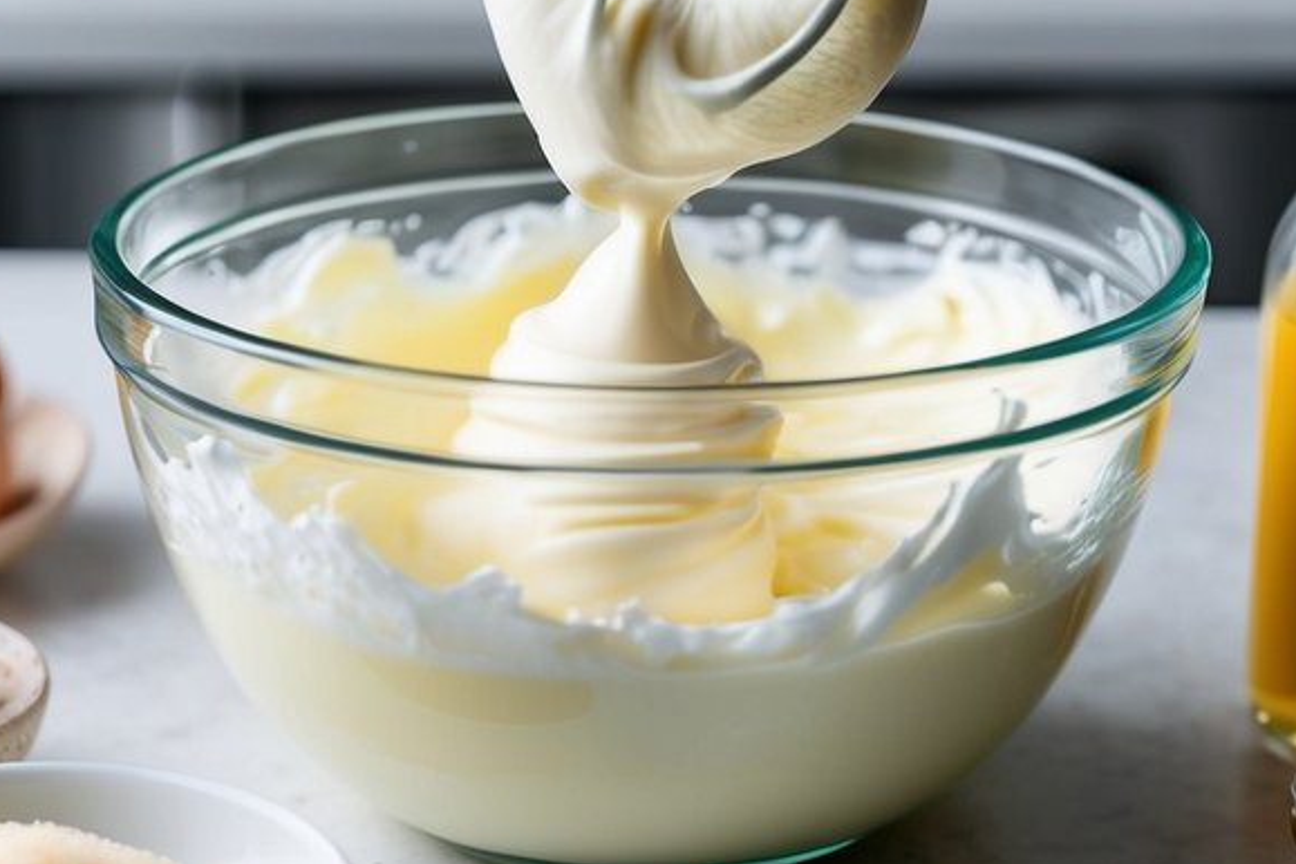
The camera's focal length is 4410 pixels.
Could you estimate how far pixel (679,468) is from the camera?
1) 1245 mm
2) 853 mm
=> 2
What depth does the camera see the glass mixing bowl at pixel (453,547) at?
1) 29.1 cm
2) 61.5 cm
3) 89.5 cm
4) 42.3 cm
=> 3
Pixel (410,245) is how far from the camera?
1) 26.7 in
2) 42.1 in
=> 2
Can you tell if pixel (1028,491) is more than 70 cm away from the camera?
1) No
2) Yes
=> 2
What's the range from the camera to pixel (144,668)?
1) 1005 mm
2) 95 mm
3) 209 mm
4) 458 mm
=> 1
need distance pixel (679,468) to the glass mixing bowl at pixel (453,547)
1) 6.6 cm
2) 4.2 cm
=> 1
